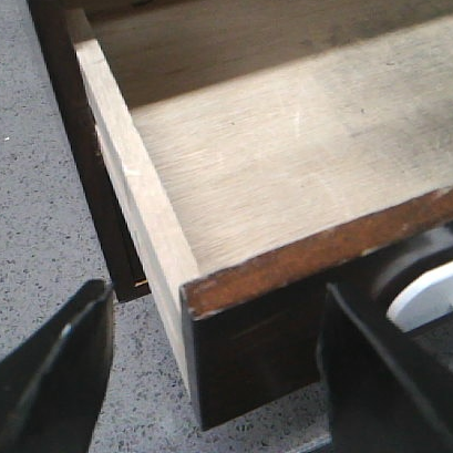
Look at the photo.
Is the drawer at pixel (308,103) higher or lower than the gripper's aim point in the wrist camera, and by what distance in centimetres?
=> 0.7 up
Quick one: lateral offset from the jaws to the drawer in centimetres?
=> 4.6 right
How far from the camera would you say the drawer is in centimetres?
=> 26.6
